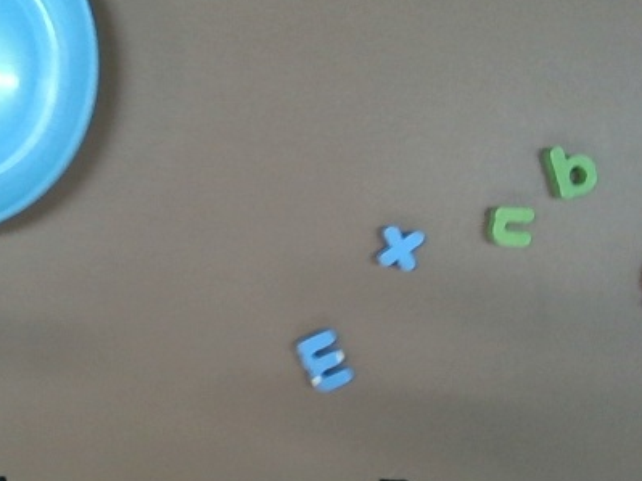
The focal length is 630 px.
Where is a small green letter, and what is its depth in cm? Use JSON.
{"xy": [572, 174], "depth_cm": 38.1}
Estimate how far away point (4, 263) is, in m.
0.390
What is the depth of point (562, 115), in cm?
37.5
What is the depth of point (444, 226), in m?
0.386
